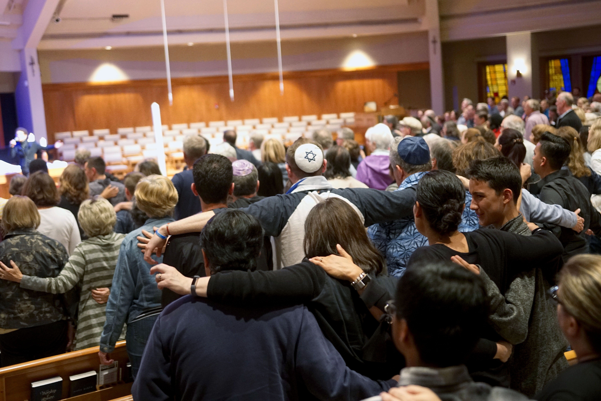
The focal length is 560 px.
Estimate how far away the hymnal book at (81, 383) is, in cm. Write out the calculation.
Edges: (69, 386), (96, 380)
Real size ≈ 14.9 cm
Size in pixels = √((96 - 69)² + (386 - 380)²) = 28 px
Depth = focal length × real size / size in pixels = 560 × 14.9 / 28 = 298.0 cm
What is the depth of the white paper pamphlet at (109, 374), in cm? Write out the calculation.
Edges: (114, 361), (114, 382)
Real size ≈ 12.0 cm
Size in pixels = 382 - 361 = 21 px
Depth = focal length × real size / size in pixels = 560 × 12.0 / 21 = 320.0 cm
